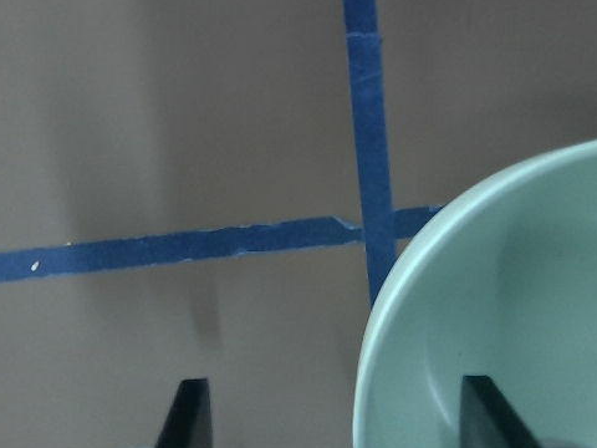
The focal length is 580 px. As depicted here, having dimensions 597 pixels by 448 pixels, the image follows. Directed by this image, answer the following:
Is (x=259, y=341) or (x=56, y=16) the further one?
(x=259, y=341)

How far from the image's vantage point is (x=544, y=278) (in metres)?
0.18

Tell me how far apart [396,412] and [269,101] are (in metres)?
0.10

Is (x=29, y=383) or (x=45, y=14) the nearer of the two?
(x=45, y=14)

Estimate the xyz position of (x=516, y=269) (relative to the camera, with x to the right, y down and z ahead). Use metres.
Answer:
(0.067, 0.014, 0.179)

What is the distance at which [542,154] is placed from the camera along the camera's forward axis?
18.2 centimetres

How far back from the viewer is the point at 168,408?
0.19m

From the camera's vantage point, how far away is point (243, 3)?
167mm

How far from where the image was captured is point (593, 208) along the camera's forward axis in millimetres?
168

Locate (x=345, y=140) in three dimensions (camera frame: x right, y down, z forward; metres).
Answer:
(0.014, -0.026, 0.177)

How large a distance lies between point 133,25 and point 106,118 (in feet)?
0.10

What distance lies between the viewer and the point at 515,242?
176mm

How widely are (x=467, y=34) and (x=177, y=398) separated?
0.13 meters

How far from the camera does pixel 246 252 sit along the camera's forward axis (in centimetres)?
18.3

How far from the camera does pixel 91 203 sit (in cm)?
17.7

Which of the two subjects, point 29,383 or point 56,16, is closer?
point 56,16

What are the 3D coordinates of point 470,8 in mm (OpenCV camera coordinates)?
(52, -65, 171)

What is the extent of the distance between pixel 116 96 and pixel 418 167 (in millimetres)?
95

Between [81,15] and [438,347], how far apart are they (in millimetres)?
146

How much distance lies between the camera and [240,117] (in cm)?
17.4
